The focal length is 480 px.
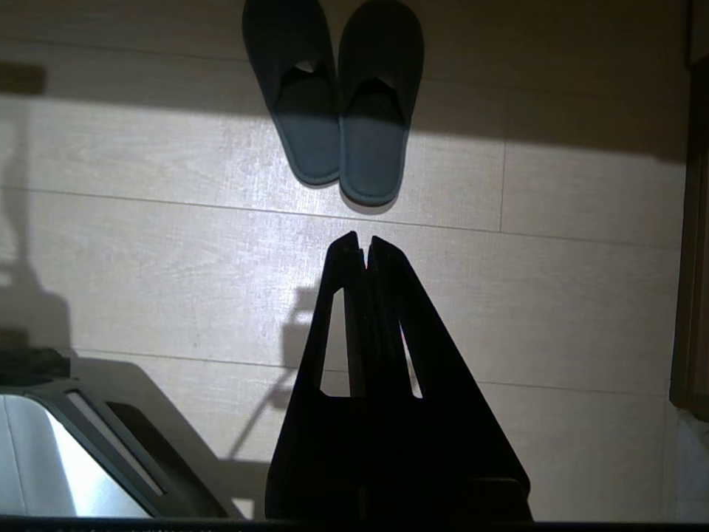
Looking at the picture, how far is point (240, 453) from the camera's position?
590 mm

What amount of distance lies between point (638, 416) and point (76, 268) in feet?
2.476

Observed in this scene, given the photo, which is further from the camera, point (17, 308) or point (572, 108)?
point (572, 108)

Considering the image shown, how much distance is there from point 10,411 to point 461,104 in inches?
23.51

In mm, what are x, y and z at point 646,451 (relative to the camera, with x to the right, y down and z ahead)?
(383, 245, 643)

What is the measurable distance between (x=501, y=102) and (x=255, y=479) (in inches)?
23.06

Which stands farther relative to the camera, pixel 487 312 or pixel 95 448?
pixel 487 312

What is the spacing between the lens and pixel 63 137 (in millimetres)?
589

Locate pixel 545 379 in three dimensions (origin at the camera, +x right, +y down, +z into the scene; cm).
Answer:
(24.8, 14.8, 63.4)

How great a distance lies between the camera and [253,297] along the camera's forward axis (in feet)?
1.977

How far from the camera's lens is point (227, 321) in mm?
598

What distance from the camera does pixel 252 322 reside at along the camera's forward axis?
601 mm

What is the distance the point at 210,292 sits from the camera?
598 mm

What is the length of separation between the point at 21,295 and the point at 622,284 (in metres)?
0.779

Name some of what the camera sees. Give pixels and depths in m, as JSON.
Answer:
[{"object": "slippers", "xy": [337, 111], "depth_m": 0.609}]

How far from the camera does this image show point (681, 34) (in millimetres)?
675

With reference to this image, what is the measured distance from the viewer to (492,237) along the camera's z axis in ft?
2.088

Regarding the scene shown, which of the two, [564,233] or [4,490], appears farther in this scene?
[564,233]
